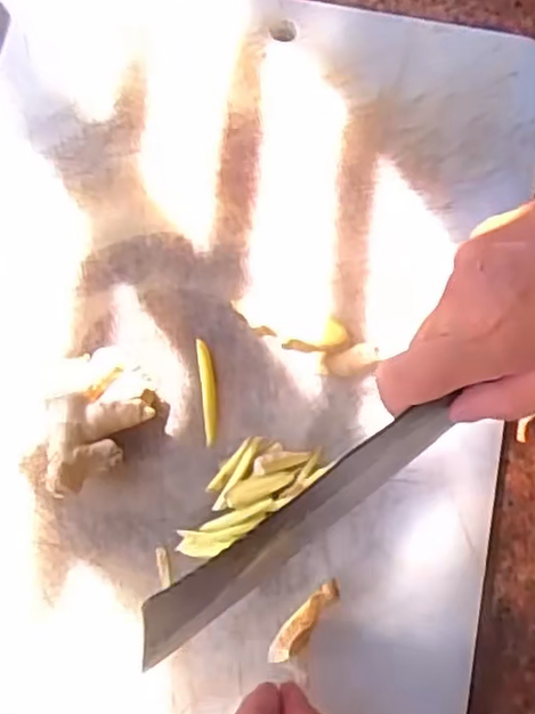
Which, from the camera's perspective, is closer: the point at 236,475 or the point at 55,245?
the point at 236,475

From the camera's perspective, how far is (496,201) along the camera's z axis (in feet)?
1.302

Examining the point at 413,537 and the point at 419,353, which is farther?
the point at 413,537

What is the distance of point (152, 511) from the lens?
1.157 ft

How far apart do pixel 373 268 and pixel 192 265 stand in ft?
0.307

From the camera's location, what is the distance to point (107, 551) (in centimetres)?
34.8

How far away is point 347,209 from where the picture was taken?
401 millimetres

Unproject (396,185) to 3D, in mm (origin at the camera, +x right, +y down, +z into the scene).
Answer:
(69, -91, 405)

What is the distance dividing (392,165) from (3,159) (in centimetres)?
21.2

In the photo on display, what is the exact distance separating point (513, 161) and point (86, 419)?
0.848 ft

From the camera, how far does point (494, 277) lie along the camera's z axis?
0.274 m

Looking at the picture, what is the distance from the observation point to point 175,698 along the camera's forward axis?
0.326m

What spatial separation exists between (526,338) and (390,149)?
0.181 metres

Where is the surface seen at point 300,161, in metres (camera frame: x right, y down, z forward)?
(0.018, -0.106, 0.415)

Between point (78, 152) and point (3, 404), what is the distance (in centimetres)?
14.4

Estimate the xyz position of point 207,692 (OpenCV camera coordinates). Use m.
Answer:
(-0.026, 0.146, 0.326)

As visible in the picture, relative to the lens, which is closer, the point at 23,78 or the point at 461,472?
the point at 461,472

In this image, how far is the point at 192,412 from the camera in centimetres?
37.0

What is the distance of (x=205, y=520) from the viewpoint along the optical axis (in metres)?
0.349

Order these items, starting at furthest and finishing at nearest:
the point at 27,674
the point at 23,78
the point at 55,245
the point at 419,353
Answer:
the point at 23,78
the point at 55,245
the point at 27,674
the point at 419,353

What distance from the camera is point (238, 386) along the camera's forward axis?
1.224ft

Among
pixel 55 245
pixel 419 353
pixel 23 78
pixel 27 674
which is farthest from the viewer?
pixel 23 78

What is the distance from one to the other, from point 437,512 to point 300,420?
0.078m
